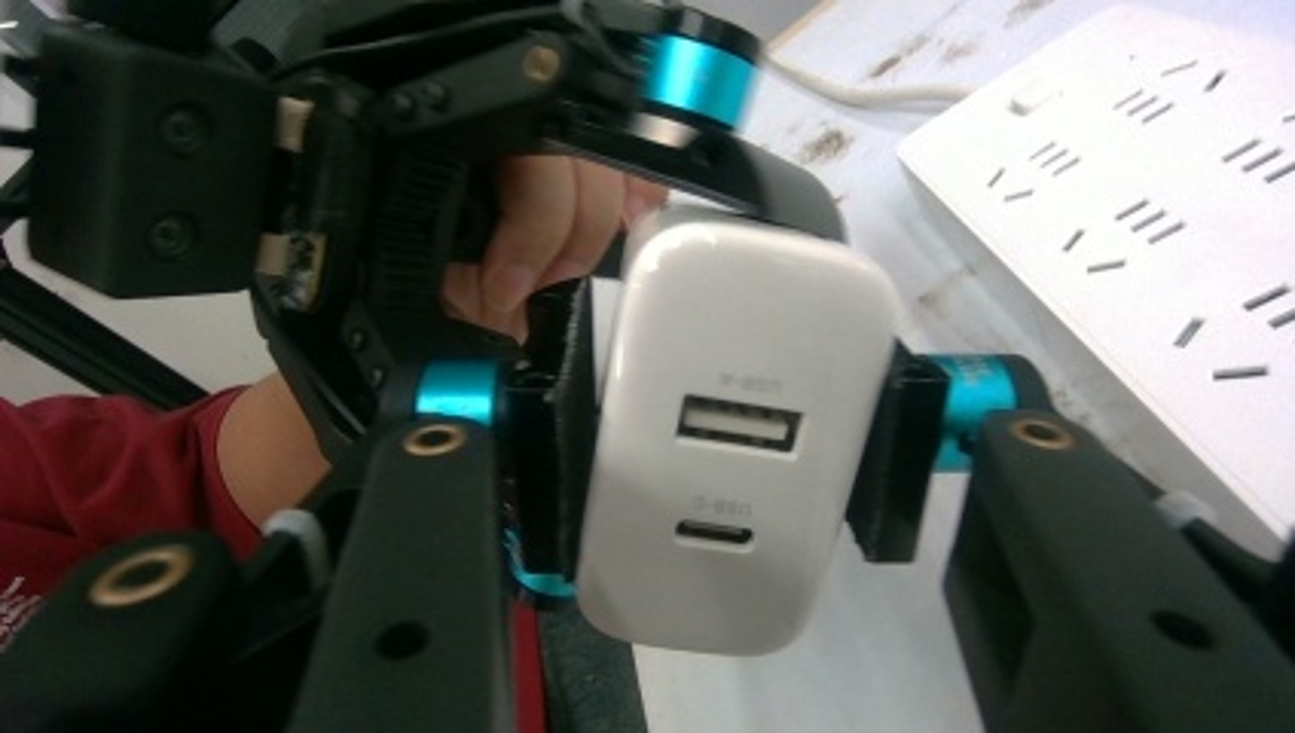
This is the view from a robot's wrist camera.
Determine the physical width of the glossy white charger.
33mm
Measure longest side of the glossy white charger.
57mm
